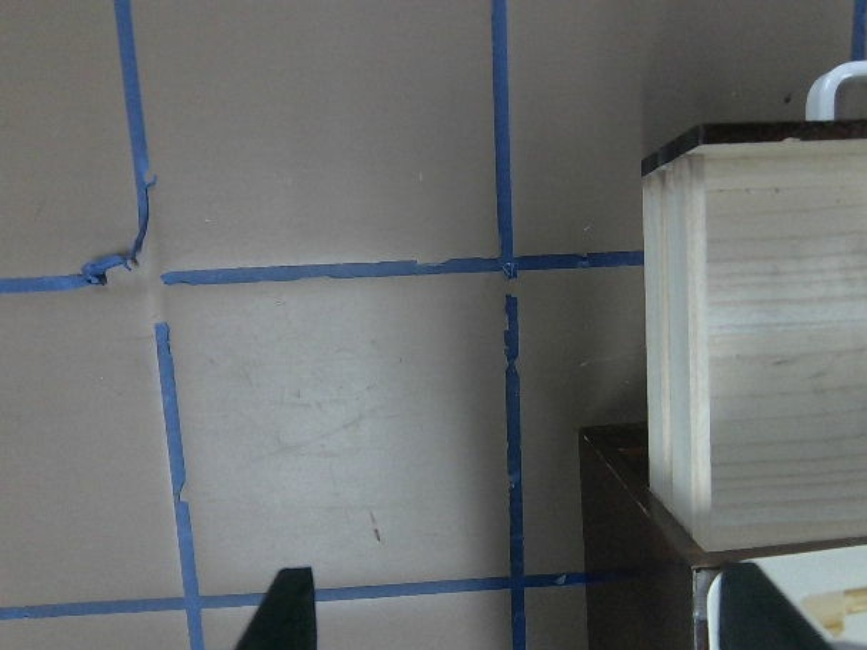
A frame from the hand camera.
<question>Is the drawer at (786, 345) left or right of the gripper, and by how much in cm? Count right as positive.</question>
<answer>+16.1</answer>
<question>As the gripper's camera sees it, which way, up or down, to aim at the drawer?</question>
<answer>up</answer>
<question>Please estimate how far the drawer lies ahead of the gripper tips along its pointing axis. In cm, please.</question>
<answer>20.3</answer>
